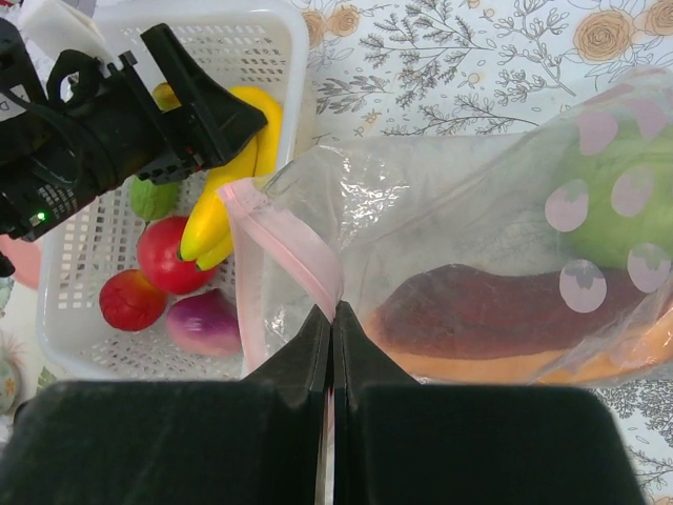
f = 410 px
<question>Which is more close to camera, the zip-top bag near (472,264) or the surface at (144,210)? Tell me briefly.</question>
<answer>Looks like the zip-top bag near (472,264).</answer>
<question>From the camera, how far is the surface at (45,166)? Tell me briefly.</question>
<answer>About 24.6 centimetres from the camera.</answer>
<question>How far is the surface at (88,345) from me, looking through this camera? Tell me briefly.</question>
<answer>I'd say 41.0 centimetres.</answer>
